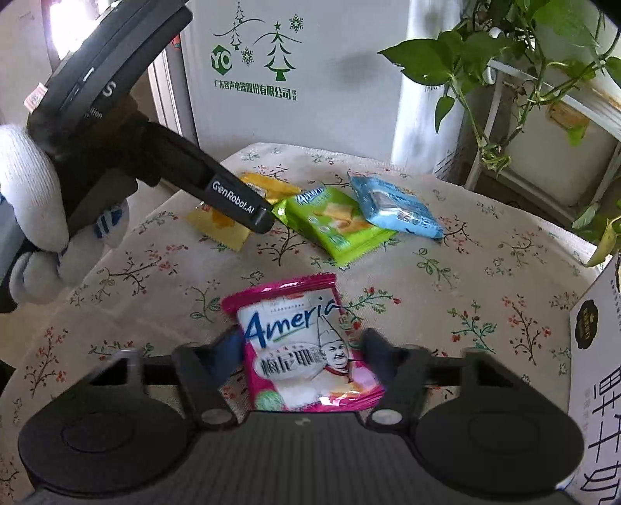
est. distance the surface at column 243, row 399 to the surface at column 255, row 447: 0.085 m
the surface at column 351, row 145 → the surface at column 426, row 364 length: 0.304 m
depth of the surface at column 246, row 302: 0.141 m
closer to viewer the surface at column 426, row 364 vs the surface at column 351, row 145: the surface at column 426, row 364
true distance the surface at column 111, row 213 to the surface at column 246, row 302: 0.085 m
farther one between the surface at column 255, row 447 and the surface at column 300, row 302: the surface at column 300, row 302
